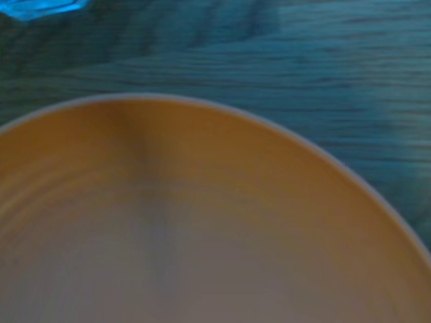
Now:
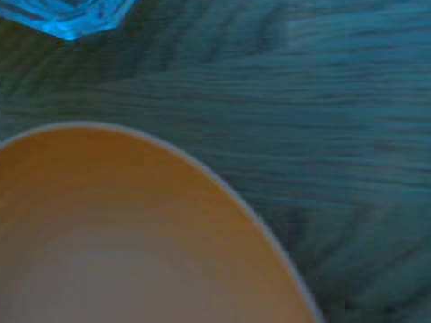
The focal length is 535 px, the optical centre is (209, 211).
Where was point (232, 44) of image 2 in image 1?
[220, 28]
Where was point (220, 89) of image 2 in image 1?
[211, 75]
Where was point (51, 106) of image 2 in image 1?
[4, 94]
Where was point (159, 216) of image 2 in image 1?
[156, 208]
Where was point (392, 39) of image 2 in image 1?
[383, 26]
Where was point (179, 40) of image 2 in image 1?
[159, 23]
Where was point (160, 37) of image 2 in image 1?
[137, 19]
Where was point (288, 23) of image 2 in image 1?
[280, 9]
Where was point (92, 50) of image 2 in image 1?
[53, 33]
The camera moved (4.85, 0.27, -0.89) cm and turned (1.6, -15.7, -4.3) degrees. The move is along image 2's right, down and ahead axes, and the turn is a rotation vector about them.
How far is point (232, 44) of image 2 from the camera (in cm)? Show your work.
Same point in image 1: (220, 28)
Lens distortion: small
Without the rotation = (220, 28) rotated by (-1.6, 15.7, 4.3) degrees = (384, 43)
Shift in x = 384 − 232 = 152 px
Pixels from centre = 384 − 209 = 175 px
Depth = (focal length × move right − pixels from centre × move ahead) ÷ shift = (535 × 4.85 − 175 × (-0.89)) ÷ 152 = (2594.75 − (-155.75)) ÷ 152 = 2750.5 ÷ 152 = 18.1 cm
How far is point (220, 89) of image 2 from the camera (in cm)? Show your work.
Same point in image 1: (211, 75)
Lens distortion: small
Without the rotation = (211, 75) rotated by (-1.6, 15.7, 4.3) degrees = (371, 92)
Shift in x = 371 − 220 = 151 px
Pixels from centre = 371 − 209 = 162 px
Depth = (focal length × move right − pixels from centre × move ahead) ÷ shift = (535 × 4.85 − 162 × (-0.89)) ÷ 151 = (2594.75 − (-144.18)) ÷ 151 = 2738.93 ÷ 151 = 18.1 cm
